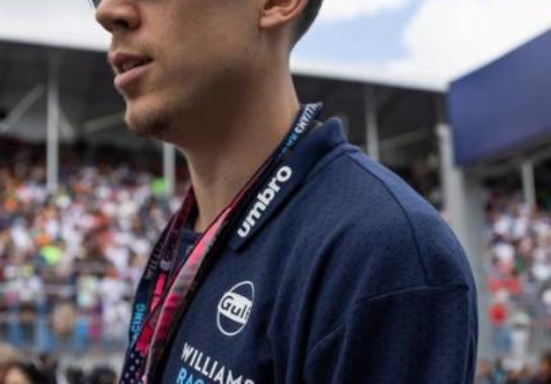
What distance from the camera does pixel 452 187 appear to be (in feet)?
40.1

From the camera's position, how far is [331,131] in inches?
48.2

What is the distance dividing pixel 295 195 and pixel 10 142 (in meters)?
23.8

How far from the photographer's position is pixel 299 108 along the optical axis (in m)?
1.32

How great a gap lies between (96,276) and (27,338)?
204cm

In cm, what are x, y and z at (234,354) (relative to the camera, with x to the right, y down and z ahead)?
(-5, 20, 103)

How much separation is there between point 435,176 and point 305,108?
26.3 m

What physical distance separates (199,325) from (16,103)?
24.1 metres

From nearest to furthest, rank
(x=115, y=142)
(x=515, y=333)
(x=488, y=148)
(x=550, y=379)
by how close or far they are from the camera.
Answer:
1. (x=550, y=379)
2. (x=488, y=148)
3. (x=515, y=333)
4. (x=115, y=142)

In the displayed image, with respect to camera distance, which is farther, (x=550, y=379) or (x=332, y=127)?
(x=550, y=379)

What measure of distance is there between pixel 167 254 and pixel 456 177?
11.1 meters

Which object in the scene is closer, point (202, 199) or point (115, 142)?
point (202, 199)

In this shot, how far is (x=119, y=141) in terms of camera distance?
88.1 feet

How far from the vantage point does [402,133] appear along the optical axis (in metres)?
26.7

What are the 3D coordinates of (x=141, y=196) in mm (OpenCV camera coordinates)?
(-3498, 124, 22490)

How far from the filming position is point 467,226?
12140 millimetres

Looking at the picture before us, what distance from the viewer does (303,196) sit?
43.9 inches

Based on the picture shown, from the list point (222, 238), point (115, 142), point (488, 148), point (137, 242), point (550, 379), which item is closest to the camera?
point (222, 238)

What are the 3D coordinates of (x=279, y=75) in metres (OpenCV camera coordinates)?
(0.00, -0.17, 1.27)

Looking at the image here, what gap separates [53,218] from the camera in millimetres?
19802

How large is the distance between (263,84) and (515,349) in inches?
580

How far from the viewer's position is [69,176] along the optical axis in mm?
22932
